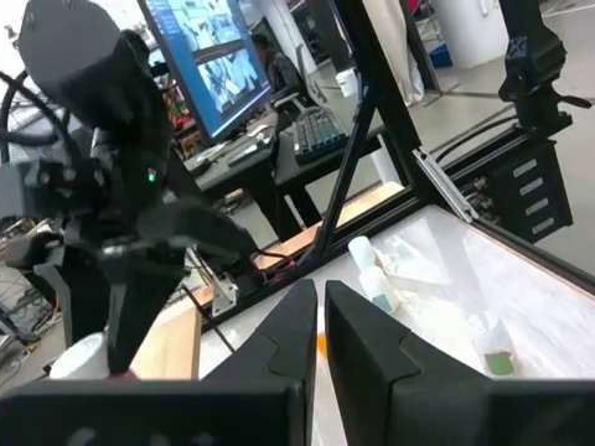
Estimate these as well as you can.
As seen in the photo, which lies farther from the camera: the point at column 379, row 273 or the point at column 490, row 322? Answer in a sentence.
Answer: Comparing the point at column 490, row 322 and the point at column 379, row 273, the more distant object is the point at column 379, row 273.
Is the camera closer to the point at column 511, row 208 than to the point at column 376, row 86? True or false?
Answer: False
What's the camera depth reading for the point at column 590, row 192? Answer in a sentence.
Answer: Along the camera's viewing axis, the point at column 590, row 192 is 1781 mm out.
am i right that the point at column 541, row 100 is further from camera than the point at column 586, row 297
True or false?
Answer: True
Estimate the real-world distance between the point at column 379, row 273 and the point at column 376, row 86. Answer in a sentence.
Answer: The 3D distance between the point at column 379, row 273 and the point at column 376, row 86 comes to 301 mm.
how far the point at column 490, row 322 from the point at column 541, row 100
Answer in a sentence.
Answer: The direct distance between the point at column 490, row 322 and the point at column 541, row 100 works out to 499 mm.
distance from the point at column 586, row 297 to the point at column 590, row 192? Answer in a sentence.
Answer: The 3D distance between the point at column 586, row 297 and the point at column 590, row 192 comes to 1690 mm.
